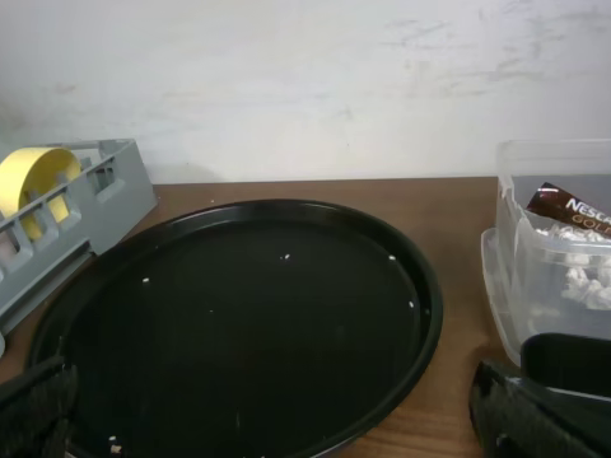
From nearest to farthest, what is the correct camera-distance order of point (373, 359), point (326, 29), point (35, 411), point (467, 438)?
point (35, 411) → point (467, 438) → point (373, 359) → point (326, 29)

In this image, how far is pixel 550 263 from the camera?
0.842 ft

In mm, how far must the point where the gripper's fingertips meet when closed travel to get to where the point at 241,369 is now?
240

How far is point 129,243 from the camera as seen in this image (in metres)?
0.474

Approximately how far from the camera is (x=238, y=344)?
342 mm

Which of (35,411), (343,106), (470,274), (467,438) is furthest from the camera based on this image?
(343,106)

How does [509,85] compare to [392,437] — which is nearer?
[392,437]

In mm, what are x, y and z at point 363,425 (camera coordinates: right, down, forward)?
(33, 115, 244)

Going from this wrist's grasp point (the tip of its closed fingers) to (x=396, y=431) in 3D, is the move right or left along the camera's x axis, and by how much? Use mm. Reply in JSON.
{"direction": "right", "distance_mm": 65}

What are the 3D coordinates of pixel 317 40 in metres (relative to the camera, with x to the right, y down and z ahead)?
(0.015, -0.249, 0.545)

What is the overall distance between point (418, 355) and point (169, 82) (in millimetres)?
517

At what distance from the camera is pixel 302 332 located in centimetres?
34.8

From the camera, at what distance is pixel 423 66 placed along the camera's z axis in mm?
541

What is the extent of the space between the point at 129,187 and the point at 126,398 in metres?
0.330

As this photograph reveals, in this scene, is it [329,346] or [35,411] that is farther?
[329,346]

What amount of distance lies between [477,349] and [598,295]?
0.303 ft

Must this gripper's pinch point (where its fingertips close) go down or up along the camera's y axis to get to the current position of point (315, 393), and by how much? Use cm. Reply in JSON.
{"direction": "down", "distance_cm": 8.2}

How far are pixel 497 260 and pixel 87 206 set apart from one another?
1.459ft

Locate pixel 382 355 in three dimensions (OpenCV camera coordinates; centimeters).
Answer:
(5.7, 9.6, 31.9)

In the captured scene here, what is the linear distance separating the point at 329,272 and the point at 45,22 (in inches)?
22.73

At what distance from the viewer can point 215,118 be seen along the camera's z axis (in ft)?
2.041

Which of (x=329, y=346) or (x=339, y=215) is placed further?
(x=339, y=215)

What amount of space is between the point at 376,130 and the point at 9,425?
571 millimetres

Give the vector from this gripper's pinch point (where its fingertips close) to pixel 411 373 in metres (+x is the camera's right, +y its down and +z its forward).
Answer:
(0.077, 0.060, 0.182)

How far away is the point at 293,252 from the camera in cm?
45.6

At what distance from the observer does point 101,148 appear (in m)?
0.589

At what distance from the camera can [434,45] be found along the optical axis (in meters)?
0.527
